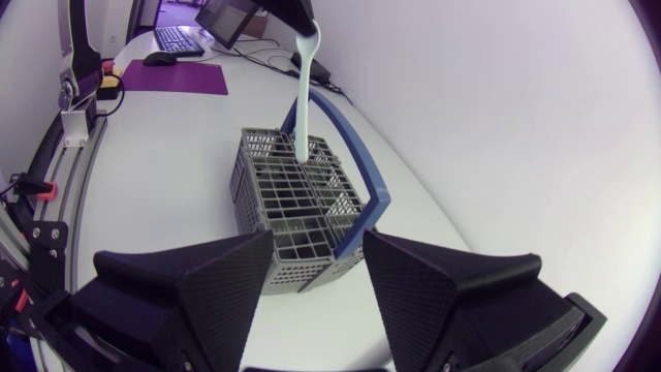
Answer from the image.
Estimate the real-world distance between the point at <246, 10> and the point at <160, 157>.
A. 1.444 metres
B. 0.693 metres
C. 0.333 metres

B. 0.693 metres

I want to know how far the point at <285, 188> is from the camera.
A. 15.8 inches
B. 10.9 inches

B. 10.9 inches

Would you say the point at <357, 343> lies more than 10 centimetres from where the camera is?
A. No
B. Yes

B. Yes

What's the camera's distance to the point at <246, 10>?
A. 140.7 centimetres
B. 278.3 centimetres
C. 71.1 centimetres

C. 71.1 centimetres

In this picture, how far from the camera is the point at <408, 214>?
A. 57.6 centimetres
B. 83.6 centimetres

A. 57.6 centimetres

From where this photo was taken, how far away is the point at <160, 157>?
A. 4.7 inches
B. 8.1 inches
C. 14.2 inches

C. 14.2 inches

